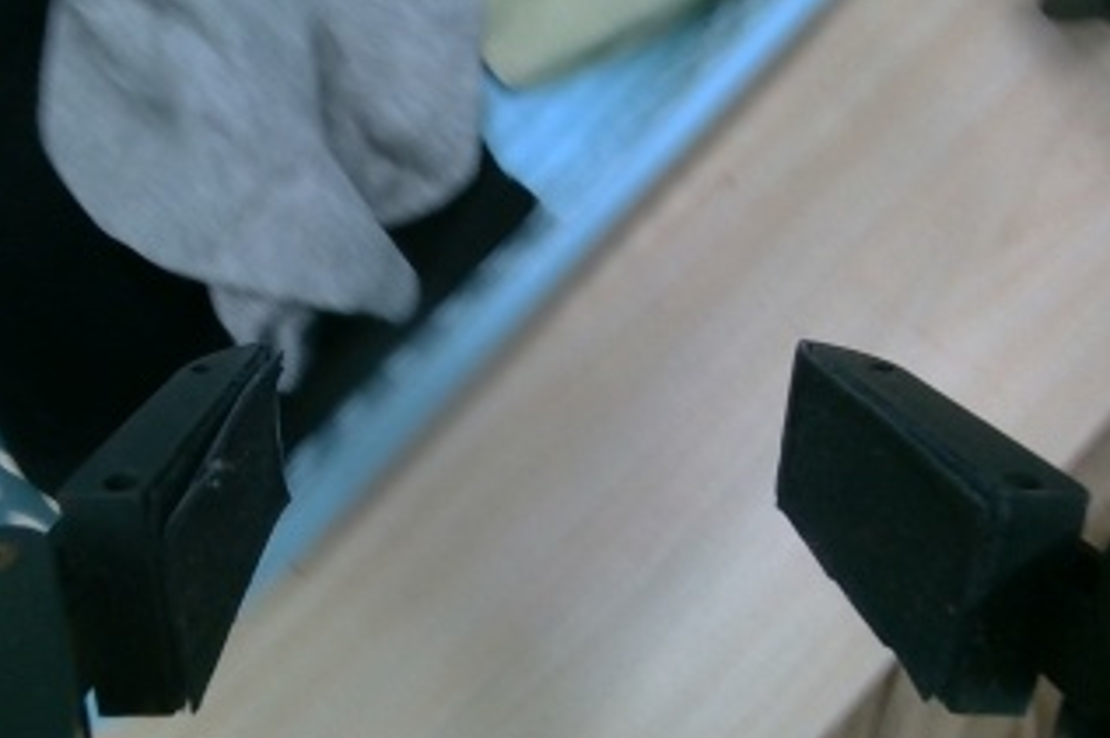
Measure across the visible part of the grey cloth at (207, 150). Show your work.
True size ~ 10.6 cm
Edge pixels: (47, 150), (477, 150)
Apparent size = 477 - 47 = 430 px
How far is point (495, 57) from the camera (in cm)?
21.2
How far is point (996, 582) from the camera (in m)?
0.066
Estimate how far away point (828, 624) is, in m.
0.243
